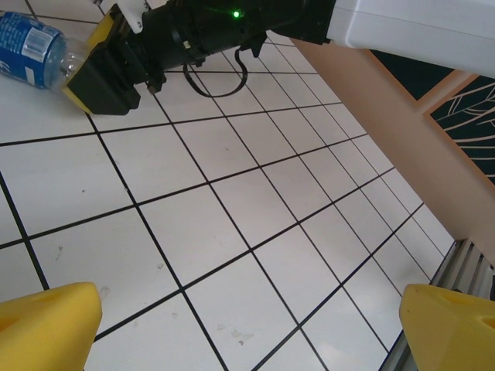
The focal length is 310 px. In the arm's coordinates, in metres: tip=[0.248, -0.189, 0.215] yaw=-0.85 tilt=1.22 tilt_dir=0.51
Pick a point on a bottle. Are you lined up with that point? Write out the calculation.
Bottle: at (39, 56)
Where the gripper would land, going straight down: below the picture
Error right in the picture: about -0.152 m
Error up in the picture: about 0.250 m
Picture right, in the arm's axes = (cos(yaw), sin(yaw)) = (cos(-0.85), sin(-0.85)) = (0.660, -0.751)
Picture up, in the arm's axes = (-sin(yaw), cos(yaw)) = (0.751, 0.660)
Move = error right * picture right + error up * picture up = -0.152 * (0.660, -0.751) + 0.250 * (0.751, 0.660) = (0.087, 0.279) m
Target = tip + move = (0.248, -0.189) + (0.087, 0.279) = (0.335, 0.090) m
Length of the move = sqrt(0.087^2 + 0.279^2) = 0.292 m
Lined up (within 0.02 m)? 0.292 >= 0.02, so no
